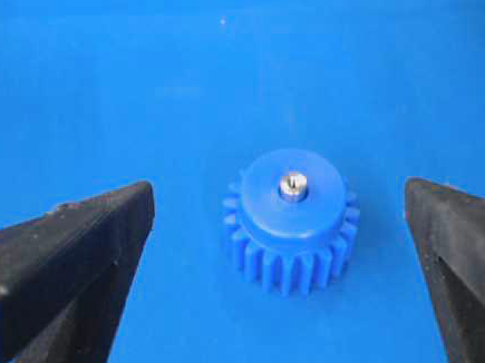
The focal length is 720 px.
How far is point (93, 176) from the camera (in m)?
0.381
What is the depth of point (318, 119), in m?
0.411
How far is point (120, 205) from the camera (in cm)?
13.2
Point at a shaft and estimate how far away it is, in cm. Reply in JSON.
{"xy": [292, 183], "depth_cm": 33.1}
